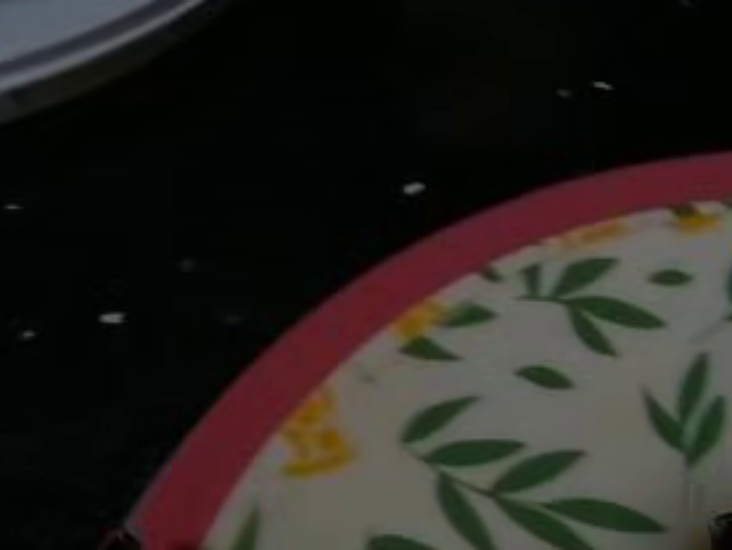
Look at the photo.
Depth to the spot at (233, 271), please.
18.6 cm from the camera.

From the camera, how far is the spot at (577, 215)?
Its depth is about 16.3 cm.

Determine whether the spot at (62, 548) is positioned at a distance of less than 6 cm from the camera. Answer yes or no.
no

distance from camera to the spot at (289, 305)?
18.0 cm, roughly.

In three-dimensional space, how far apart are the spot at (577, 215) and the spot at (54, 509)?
Looks like 8.9 cm.

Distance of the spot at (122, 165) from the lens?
Estimated at 20.7 cm.

